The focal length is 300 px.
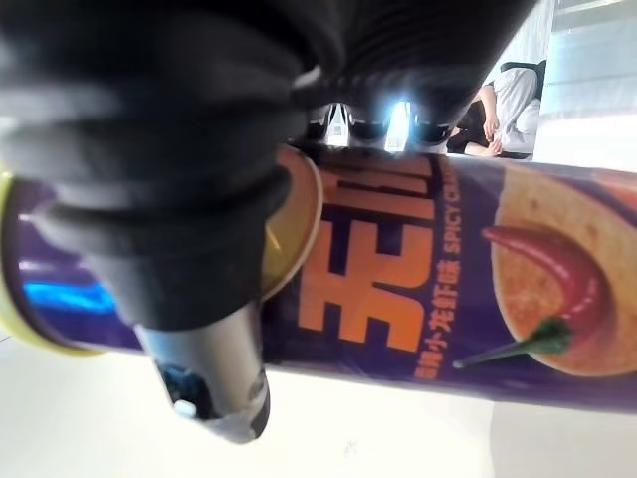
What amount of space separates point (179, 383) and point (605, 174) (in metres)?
0.128

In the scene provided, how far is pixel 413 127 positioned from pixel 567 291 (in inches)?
2.74

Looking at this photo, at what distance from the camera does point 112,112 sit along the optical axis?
1.56 inches

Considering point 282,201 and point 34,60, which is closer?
point 34,60

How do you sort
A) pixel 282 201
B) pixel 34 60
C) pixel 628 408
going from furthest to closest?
1. pixel 628 408
2. pixel 282 201
3. pixel 34 60

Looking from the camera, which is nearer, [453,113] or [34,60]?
[34,60]

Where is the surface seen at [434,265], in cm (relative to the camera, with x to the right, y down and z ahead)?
(3.2, 0.4, 7.8)

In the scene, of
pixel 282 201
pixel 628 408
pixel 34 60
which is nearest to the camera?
pixel 34 60

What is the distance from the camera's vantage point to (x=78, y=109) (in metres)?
0.040

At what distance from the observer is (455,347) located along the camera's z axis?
7.9 cm

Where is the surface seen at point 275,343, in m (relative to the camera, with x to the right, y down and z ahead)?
(-0.010, 0.026, 0.083)

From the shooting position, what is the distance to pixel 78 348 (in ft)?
0.301

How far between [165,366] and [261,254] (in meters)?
0.034

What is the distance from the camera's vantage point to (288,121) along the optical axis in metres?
0.054

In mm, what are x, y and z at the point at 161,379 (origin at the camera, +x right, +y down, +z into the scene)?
(-36, 31, 71)

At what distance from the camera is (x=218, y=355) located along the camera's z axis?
2.61 inches

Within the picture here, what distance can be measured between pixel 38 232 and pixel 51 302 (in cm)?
2.0

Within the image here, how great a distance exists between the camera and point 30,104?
4.1cm

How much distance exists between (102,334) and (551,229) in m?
0.126

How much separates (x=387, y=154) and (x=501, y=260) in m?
0.044

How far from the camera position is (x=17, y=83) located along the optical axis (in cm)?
4.0

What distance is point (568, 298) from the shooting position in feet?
0.250
